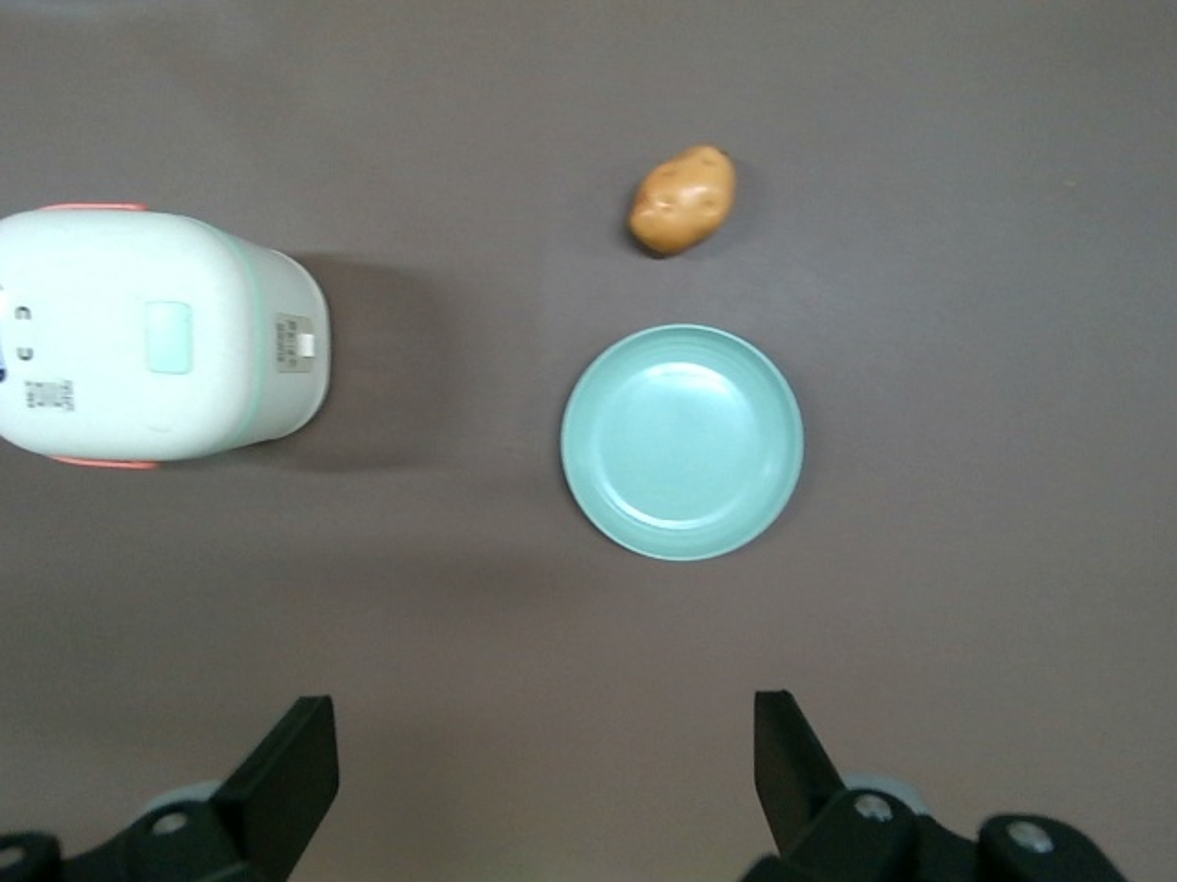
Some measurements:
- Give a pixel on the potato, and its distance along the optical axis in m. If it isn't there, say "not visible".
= (683, 199), 0.545 meters
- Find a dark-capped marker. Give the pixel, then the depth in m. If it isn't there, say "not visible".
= not visible
